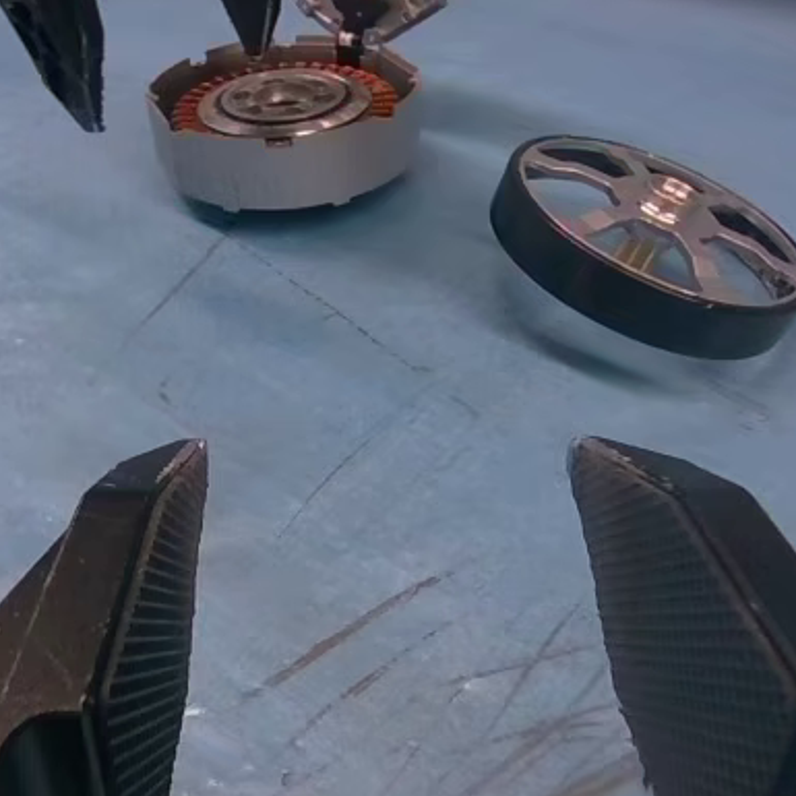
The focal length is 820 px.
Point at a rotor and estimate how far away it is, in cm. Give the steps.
Position in the image: (652, 245)
Edge pixels: (501, 184), (795, 312)
Size in the image = √((795 - 501)² + (312 - 184)²) = 321 px
Physical size ≈ 7.7 cm
Distance from the camera = focal length · physical size / size in the image = 820 · 7.7 / 321 = 19.7 cm
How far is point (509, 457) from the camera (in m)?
0.189
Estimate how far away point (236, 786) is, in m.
0.136
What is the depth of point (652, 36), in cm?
38.9
